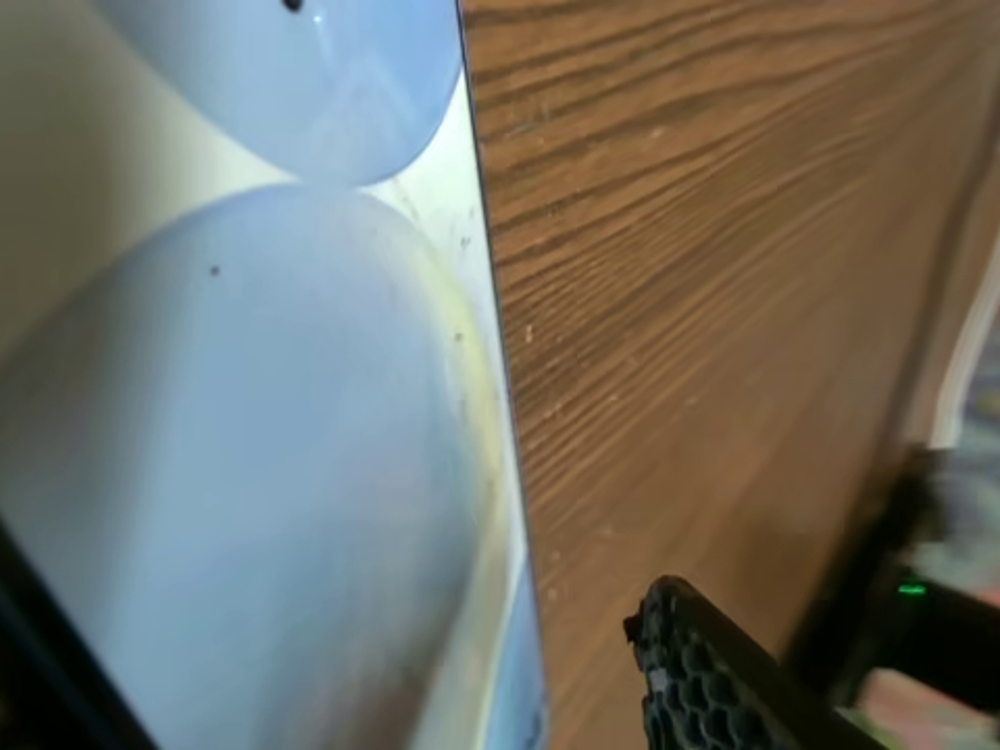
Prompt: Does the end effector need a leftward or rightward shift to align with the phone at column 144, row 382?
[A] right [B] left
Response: B

